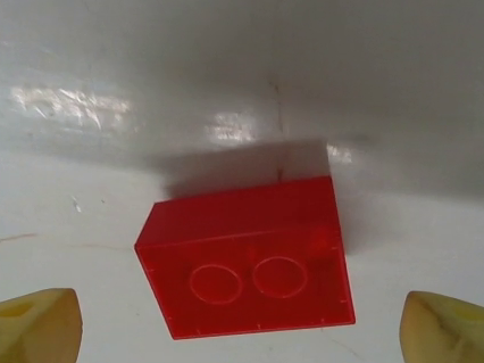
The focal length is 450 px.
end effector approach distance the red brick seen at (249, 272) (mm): 13
